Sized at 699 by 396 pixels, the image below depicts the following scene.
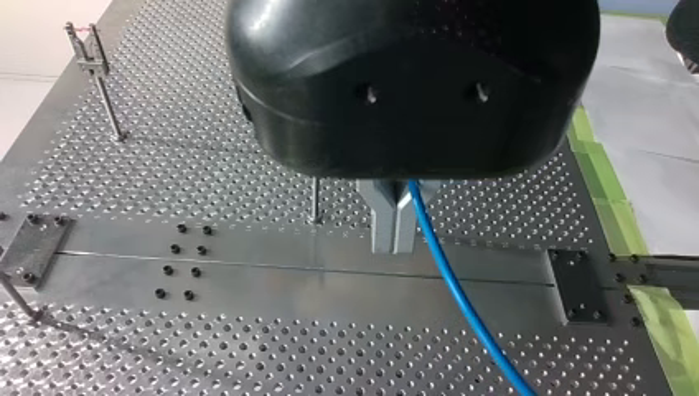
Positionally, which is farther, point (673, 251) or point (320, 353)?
point (673, 251)

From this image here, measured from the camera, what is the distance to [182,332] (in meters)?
0.520

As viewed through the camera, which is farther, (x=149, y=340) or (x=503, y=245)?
(x=503, y=245)

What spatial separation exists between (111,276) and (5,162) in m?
0.248

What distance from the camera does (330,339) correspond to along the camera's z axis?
0.528 metres

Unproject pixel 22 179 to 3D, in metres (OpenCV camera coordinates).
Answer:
(-0.422, -0.044, 0.637)

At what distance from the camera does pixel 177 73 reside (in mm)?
805

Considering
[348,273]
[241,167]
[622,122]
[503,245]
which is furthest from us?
[622,122]

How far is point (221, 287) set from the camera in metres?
0.558

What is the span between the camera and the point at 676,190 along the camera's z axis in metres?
0.713

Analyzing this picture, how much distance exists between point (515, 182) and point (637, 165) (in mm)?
199

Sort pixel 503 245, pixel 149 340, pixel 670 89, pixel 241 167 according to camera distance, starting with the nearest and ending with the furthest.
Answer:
pixel 149 340
pixel 503 245
pixel 241 167
pixel 670 89

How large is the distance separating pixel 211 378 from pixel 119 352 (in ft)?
0.323

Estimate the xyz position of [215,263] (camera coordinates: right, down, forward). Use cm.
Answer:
(-16.1, 5.7, 57.8)

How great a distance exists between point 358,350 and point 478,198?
275 millimetres

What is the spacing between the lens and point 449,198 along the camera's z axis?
0.670 metres

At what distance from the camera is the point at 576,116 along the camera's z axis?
808 millimetres

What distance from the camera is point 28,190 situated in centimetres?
62.6

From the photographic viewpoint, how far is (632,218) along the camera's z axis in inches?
26.39

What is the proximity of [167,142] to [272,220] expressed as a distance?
0.205 metres

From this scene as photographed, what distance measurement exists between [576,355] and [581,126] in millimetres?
405

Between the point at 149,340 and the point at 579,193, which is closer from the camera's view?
the point at 149,340

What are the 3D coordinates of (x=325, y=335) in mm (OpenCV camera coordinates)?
(-31, 130, 533)
